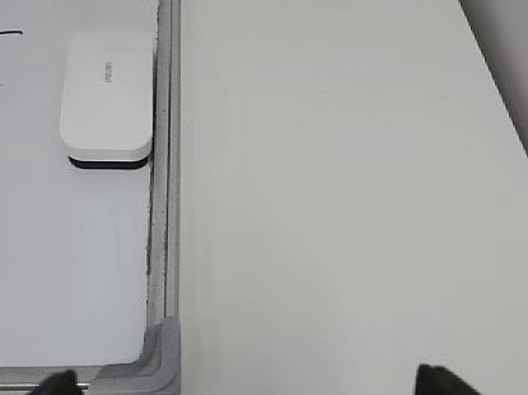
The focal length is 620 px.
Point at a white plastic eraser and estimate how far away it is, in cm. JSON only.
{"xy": [107, 100], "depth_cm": 44.4}
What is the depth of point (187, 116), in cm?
47.3
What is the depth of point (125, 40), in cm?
50.7
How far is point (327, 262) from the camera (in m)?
0.402
